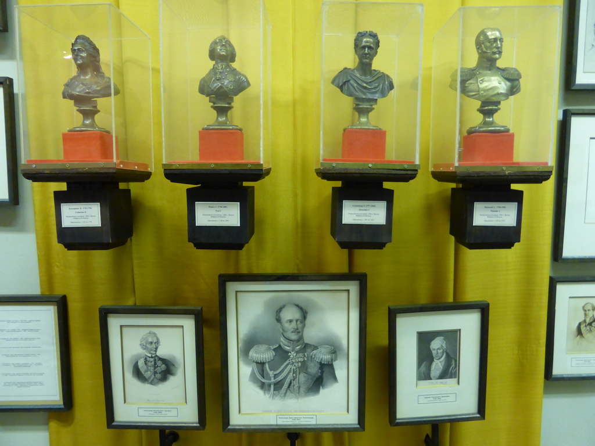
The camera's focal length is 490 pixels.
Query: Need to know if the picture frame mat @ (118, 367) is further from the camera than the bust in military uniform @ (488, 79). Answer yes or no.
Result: Yes.
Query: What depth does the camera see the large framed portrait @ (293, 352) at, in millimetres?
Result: Roughly 1476 millimetres from the viewpoint.
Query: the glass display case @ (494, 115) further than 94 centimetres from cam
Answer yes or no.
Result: Yes.
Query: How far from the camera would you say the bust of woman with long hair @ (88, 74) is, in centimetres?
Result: Somewhere near 131.5 centimetres.
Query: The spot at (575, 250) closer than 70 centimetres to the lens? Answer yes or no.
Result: No.
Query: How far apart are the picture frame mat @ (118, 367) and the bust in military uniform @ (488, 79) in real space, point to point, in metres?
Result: 1.371 metres or so.
